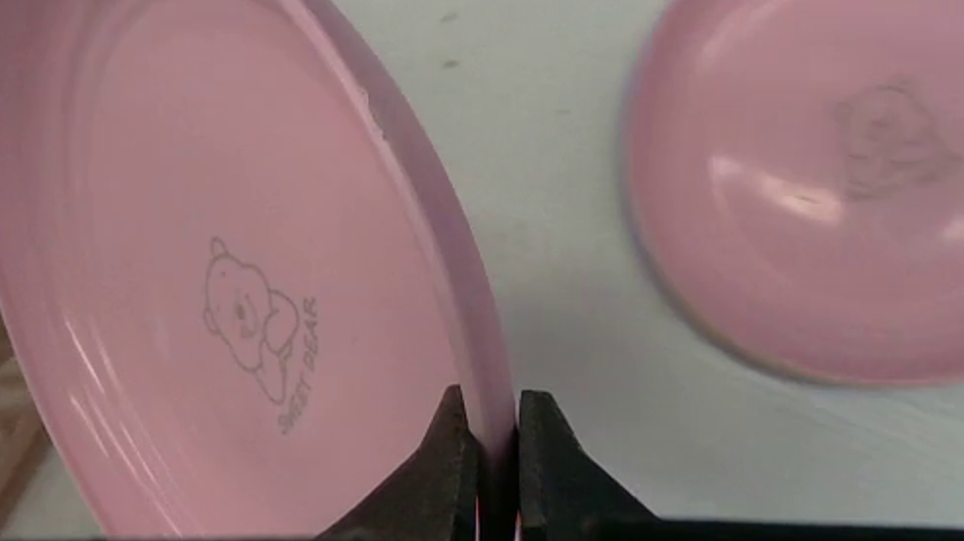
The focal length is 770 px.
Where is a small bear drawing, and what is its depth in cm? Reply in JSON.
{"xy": [894, 146], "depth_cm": 28.7}
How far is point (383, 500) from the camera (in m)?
0.091
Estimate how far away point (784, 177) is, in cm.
30.1
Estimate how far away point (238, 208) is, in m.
0.187
